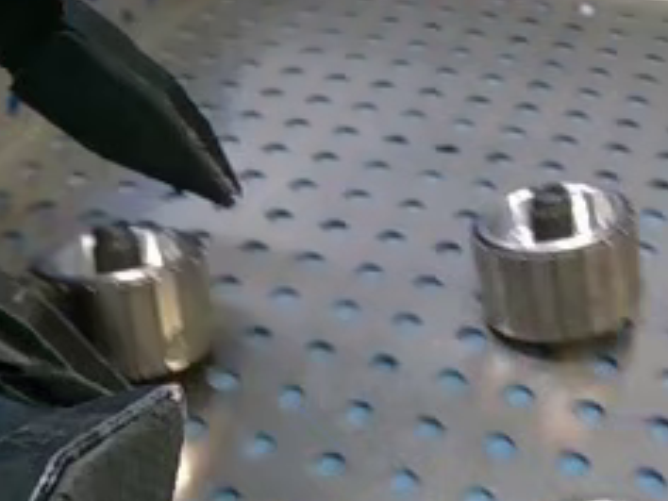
1. Can you tell how far the metal roller at [559, 244] is from the camera?
233 millimetres
2. Would a 71 millimetres slot accommodate the metal roller at [559, 244] widthwise? Answer yes or no.
yes
